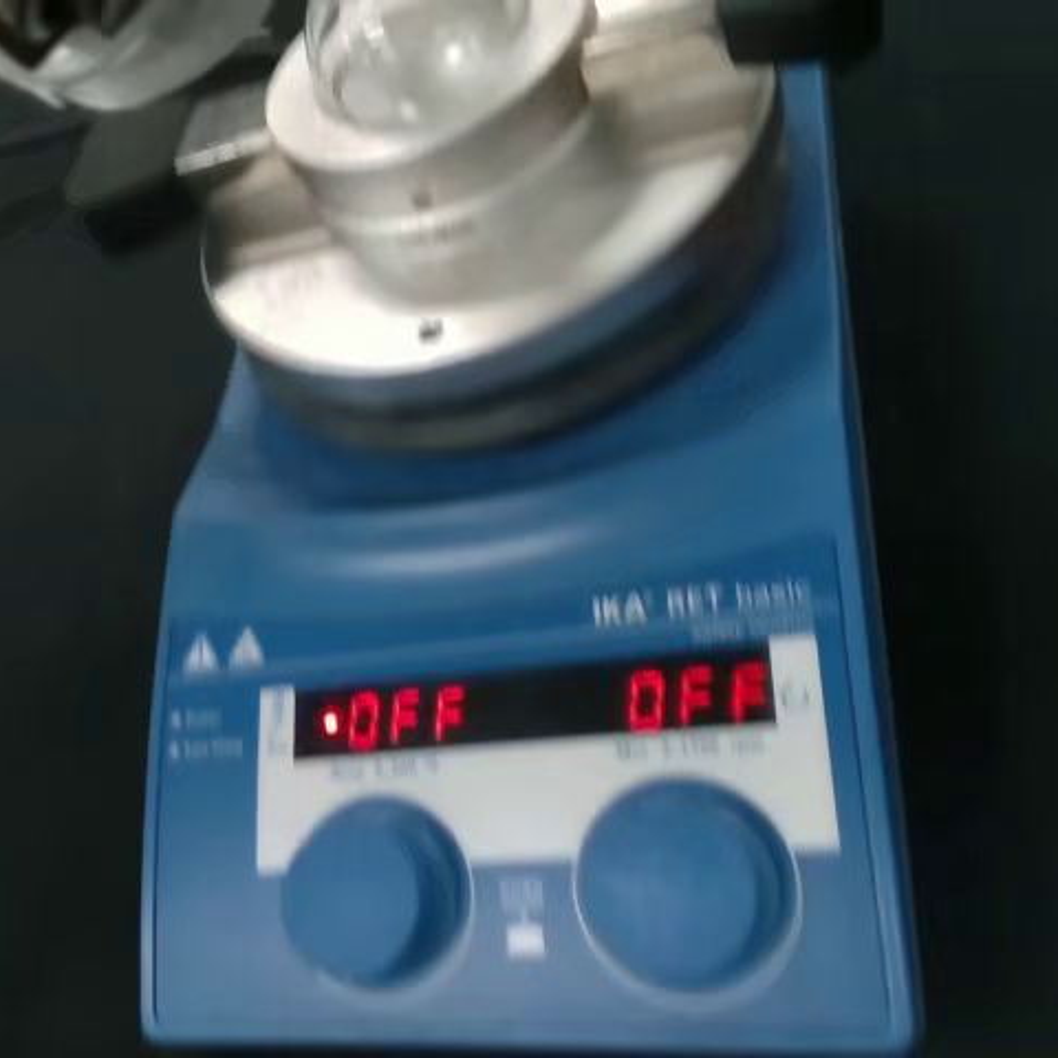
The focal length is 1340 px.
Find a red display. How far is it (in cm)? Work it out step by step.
Pixel: (655, 695)
Edge pixels: (296, 731), (770, 685)
Apparent span = √((770 - 296)² + (731 - 685)²) = 476 px
Real span ≈ 10.3 cm
Distance from the camera = focal length · real span / apparent span = 1340 · 10.3 / 476 = 29.0 cm
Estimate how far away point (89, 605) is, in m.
0.417
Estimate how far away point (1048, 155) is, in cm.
36.5
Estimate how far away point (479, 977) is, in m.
0.267
